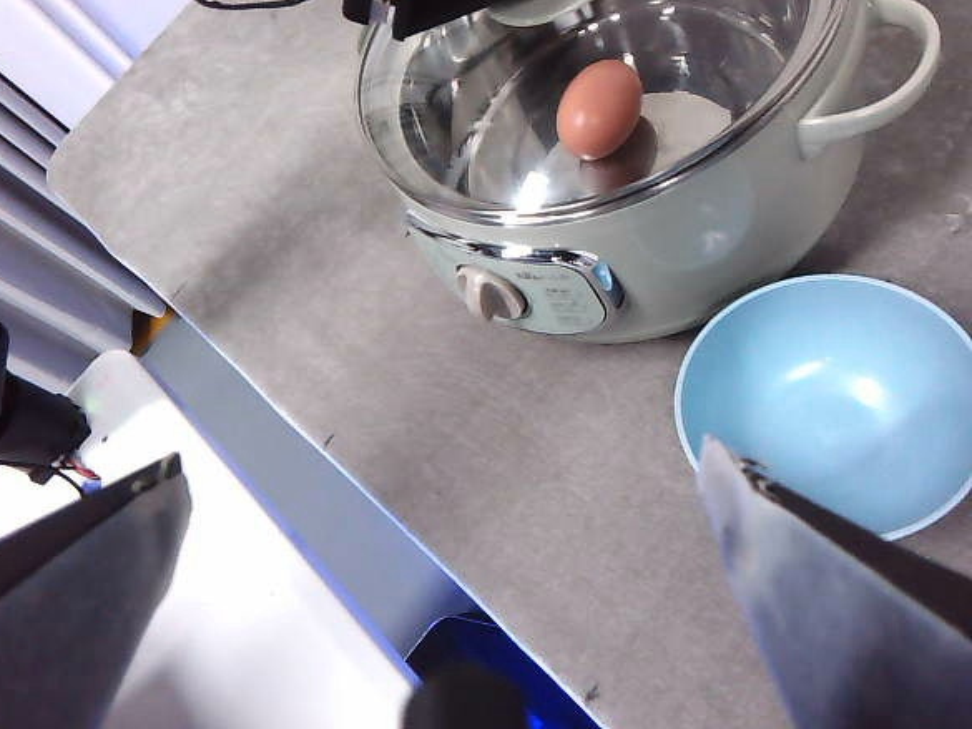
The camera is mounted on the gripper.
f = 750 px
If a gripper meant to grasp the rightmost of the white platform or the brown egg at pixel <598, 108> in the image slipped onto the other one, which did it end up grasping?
the white platform
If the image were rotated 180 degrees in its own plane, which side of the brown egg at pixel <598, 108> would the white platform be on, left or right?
right
